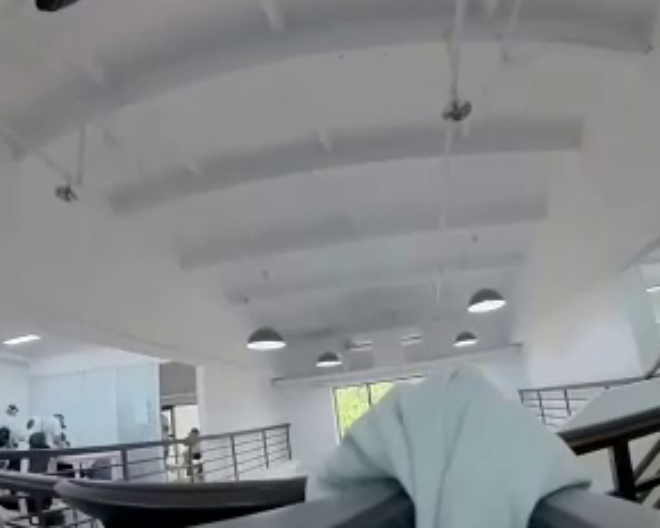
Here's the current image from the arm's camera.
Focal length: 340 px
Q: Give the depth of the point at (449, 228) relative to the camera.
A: ~4.74 meters.
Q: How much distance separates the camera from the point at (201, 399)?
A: ~5.65 meters.
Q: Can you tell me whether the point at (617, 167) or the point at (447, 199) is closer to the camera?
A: The point at (617, 167).
